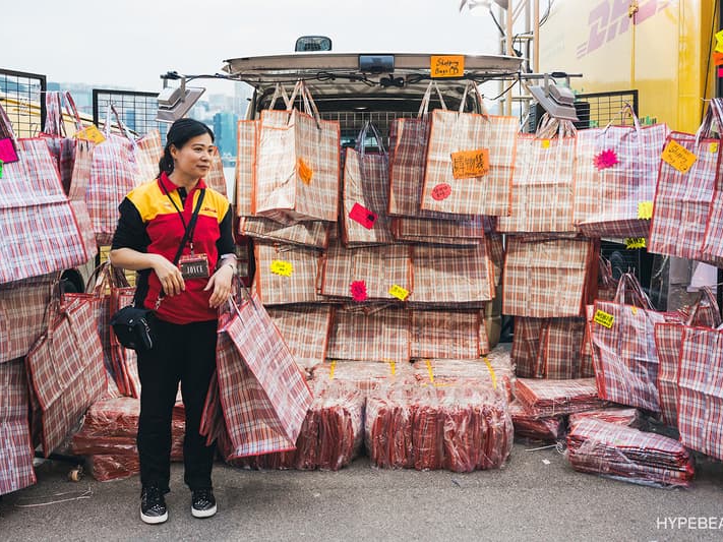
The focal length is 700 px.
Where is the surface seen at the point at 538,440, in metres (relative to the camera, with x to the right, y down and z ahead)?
(1.07, 1.02, 4.25)

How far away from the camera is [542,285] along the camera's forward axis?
5018 mm

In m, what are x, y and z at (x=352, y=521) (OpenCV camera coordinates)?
(-0.04, 1.16, 3.28)

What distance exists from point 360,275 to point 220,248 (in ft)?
5.85

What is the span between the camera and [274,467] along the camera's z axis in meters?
3.84

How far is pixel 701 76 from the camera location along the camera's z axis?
457 cm

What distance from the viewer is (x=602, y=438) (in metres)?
3.75

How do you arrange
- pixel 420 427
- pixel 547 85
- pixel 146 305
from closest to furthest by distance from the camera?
pixel 146 305, pixel 420 427, pixel 547 85

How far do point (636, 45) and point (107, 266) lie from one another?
4339mm

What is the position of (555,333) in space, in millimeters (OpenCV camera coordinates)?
(1381, 441, 5023)

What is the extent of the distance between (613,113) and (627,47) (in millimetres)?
620

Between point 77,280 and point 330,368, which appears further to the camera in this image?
point 77,280

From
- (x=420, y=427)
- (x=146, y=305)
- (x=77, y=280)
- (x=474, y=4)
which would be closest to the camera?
(x=146, y=305)

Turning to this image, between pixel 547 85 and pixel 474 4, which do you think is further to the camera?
pixel 474 4

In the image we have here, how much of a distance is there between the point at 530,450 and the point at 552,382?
570 mm

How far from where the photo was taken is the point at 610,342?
14.1 ft

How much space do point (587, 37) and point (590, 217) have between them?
124 inches

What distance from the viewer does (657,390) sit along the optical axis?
13.4 feet

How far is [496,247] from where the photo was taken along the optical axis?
205 inches

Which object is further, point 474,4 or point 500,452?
point 474,4

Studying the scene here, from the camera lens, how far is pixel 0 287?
326 cm

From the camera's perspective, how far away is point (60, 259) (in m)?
3.29

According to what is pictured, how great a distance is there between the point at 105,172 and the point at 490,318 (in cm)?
290
